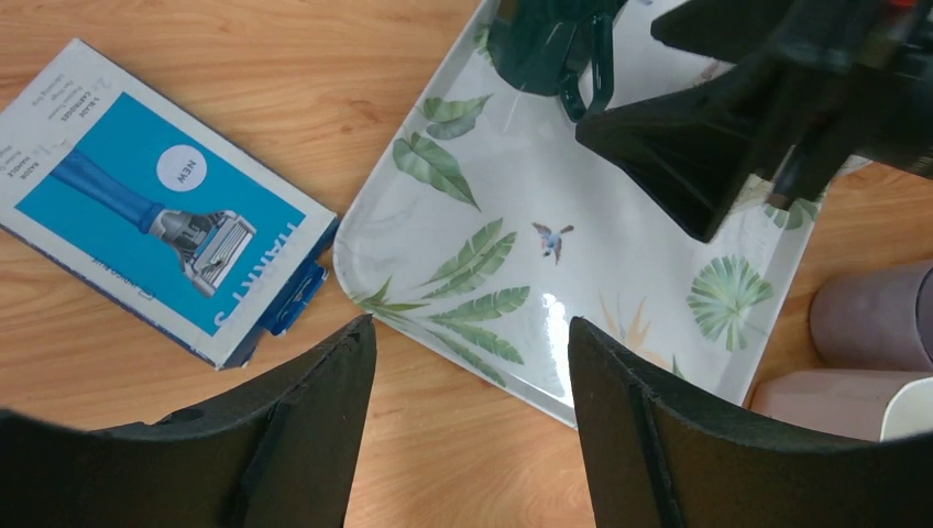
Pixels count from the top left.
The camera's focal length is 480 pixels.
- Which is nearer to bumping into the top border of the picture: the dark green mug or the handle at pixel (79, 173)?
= the dark green mug
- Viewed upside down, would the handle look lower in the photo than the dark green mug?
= no
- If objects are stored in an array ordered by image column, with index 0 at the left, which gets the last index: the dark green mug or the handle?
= the dark green mug
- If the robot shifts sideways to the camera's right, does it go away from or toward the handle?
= away from
